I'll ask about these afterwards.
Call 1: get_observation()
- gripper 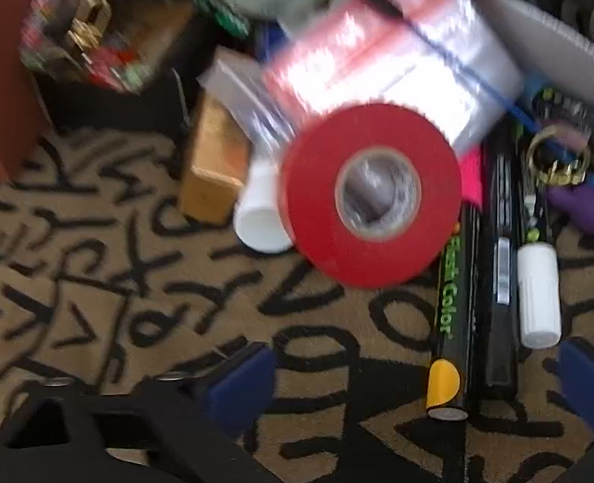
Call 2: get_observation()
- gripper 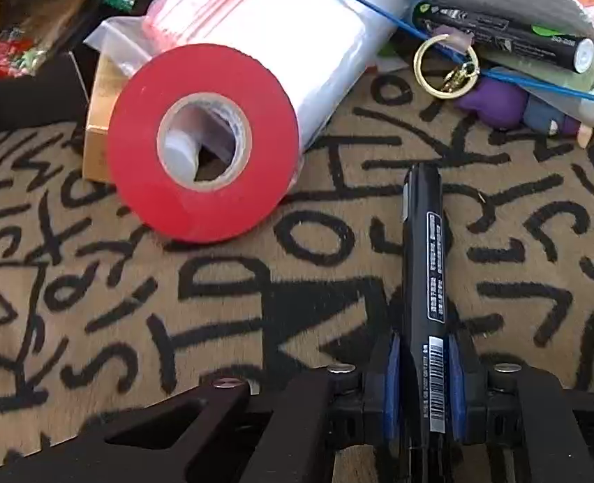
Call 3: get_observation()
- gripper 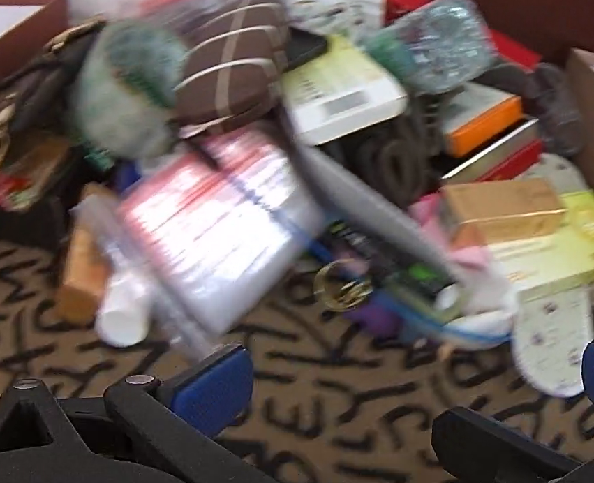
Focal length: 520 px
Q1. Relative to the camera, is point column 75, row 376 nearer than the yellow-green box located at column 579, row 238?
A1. yes

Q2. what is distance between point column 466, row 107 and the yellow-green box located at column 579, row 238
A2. about 5.1 in

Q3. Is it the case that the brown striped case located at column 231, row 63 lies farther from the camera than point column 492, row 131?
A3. no

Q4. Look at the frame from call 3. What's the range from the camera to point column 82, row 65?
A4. about 12.5 in

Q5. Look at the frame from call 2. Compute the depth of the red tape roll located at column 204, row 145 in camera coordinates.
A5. about 8.5 in

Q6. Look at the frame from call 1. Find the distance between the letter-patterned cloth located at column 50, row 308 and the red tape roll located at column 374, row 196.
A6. about 6.3 in

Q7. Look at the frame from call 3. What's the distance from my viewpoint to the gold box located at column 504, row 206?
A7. about 11.8 in

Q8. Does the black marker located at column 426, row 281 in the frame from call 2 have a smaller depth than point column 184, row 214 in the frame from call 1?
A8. yes

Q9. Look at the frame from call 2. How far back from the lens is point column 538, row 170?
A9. about 8.3 in

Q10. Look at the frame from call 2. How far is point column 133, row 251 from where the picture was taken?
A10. about 8.3 in

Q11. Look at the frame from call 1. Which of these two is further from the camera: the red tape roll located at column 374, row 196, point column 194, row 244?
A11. point column 194, row 244

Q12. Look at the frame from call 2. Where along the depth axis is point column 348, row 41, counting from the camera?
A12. about 8.9 in

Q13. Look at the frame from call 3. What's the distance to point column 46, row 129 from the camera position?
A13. about 13.1 in

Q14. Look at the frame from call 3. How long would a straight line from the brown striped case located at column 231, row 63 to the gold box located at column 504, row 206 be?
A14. about 7.3 in

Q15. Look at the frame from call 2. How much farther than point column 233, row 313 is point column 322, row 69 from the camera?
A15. about 1.4 in

